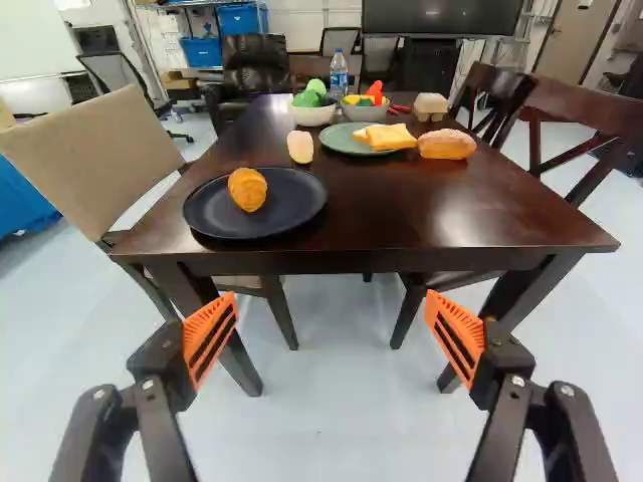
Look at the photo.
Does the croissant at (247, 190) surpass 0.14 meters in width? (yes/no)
no

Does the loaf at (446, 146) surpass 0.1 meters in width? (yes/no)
no

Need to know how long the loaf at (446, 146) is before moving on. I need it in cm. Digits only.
13.1

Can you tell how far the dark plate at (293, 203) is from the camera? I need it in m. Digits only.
0.433

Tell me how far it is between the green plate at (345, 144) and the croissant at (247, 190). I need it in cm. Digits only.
36.0

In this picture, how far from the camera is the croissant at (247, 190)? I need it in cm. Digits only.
40.6

